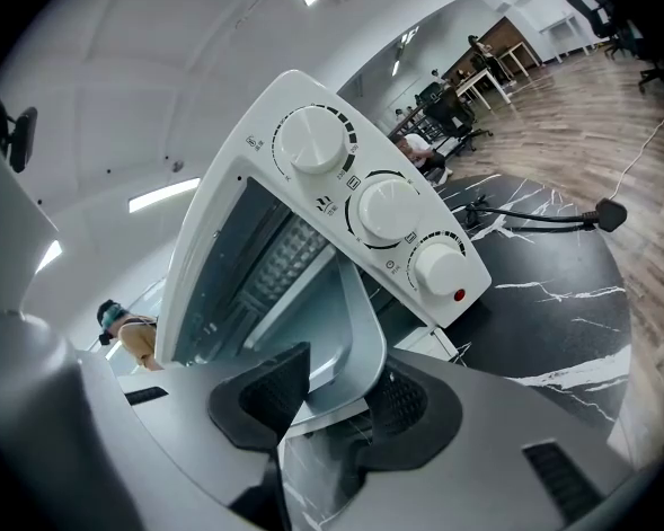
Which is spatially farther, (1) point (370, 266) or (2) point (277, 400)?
(1) point (370, 266)

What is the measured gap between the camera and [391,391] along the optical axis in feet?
0.232

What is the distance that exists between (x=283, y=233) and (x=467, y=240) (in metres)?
0.329

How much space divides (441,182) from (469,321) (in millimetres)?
2180

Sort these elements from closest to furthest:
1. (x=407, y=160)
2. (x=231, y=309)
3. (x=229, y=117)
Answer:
1. (x=407, y=160)
2. (x=231, y=309)
3. (x=229, y=117)

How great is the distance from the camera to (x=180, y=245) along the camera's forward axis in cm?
11.5

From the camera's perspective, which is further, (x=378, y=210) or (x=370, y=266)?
(x=370, y=266)

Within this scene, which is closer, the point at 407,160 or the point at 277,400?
the point at 277,400

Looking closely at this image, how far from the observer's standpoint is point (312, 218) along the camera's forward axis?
110 mm

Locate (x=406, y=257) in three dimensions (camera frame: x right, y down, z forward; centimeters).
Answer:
(5.4, -0.6, 11.7)

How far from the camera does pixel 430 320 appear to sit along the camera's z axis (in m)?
0.146

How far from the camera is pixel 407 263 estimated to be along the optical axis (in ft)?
0.390

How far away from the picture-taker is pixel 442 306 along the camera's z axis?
0.438ft

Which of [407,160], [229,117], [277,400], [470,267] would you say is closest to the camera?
[277,400]

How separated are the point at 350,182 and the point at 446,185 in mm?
412

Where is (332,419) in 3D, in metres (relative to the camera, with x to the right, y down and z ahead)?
(-0.001, 0.193, 0.170)

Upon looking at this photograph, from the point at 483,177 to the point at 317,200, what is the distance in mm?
377

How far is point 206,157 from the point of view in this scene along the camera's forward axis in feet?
8.079

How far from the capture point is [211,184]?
0.098 metres

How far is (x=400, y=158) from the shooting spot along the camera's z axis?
9.4cm

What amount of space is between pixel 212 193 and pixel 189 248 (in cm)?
5.2

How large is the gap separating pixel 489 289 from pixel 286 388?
0.698 ft

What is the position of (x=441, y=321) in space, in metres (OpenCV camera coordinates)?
(0.103, 0.054, 0.141)
